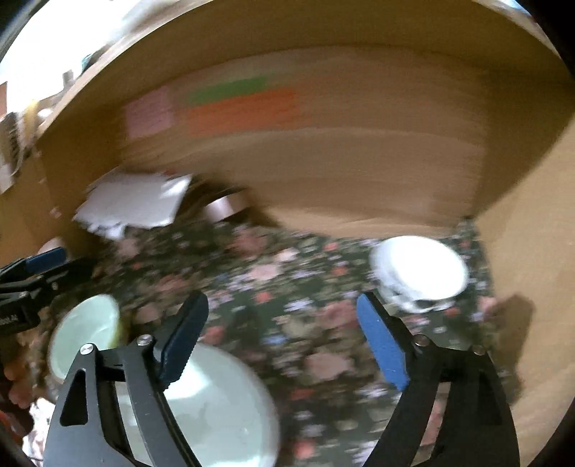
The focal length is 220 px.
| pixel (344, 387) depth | 181 mm |
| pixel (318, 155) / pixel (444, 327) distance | 313 mm |
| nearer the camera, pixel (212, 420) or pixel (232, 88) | Pixel (212, 420) |
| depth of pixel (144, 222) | 284 mm |
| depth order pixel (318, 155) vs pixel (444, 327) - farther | Pixel (318, 155) |
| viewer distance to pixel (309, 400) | 174 mm |
